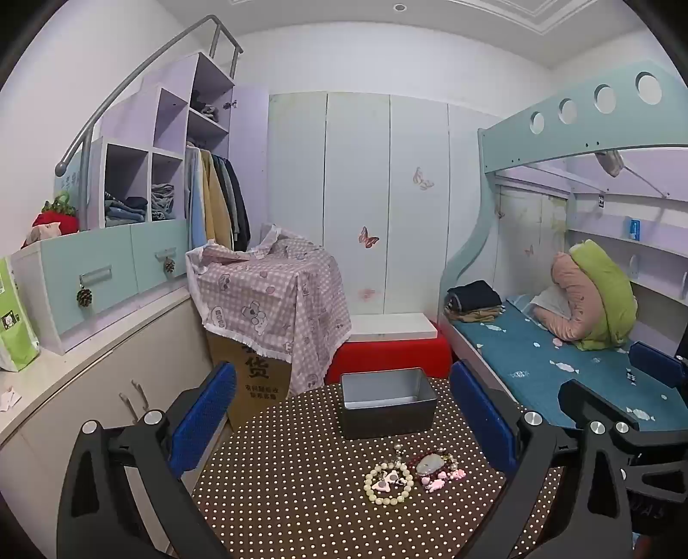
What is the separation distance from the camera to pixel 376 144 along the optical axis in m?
1.475

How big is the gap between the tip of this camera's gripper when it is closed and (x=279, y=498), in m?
0.277

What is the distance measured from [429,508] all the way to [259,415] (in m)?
0.318

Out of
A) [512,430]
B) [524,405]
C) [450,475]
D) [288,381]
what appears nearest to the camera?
[512,430]

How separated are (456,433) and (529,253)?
5.985ft

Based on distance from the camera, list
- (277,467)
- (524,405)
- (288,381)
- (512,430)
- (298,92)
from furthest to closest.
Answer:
(298,92) > (288,381) > (524,405) > (277,467) > (512,430)

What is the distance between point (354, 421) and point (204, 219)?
1066 millimetres

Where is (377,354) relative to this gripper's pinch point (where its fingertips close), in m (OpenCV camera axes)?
(0.179, 0.332, 1.305)

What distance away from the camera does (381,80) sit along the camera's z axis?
52.97 inches

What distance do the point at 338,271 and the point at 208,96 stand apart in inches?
57.97

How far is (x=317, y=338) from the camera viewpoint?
1.058 metres

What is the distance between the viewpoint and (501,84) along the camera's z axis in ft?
4.281

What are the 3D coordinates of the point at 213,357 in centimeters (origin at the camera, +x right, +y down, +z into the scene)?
(-57.6, 30.3, 103.5)

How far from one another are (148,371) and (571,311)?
1.963 m

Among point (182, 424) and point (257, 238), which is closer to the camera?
point (182, 424)

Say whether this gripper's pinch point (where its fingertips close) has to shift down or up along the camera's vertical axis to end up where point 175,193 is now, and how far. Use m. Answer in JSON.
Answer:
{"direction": "up", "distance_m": 0.460}

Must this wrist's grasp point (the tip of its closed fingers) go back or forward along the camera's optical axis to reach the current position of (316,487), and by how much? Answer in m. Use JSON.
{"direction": "forward", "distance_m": 0.146}

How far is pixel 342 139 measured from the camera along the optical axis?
4.800ft

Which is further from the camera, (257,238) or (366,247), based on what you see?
(366,247)

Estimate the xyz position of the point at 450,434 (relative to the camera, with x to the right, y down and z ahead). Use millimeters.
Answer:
(169, 236, 357)

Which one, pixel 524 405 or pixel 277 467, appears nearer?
pixel 277 467

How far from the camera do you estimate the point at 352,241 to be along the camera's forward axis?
1.639 m

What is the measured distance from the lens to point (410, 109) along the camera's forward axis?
140.3 centimetres

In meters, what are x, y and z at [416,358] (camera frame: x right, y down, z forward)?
(0.404, 0.401, 1.450)

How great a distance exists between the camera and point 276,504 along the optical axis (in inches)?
9.59

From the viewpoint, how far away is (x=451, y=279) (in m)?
1.671

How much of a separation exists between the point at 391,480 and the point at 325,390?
243 mm
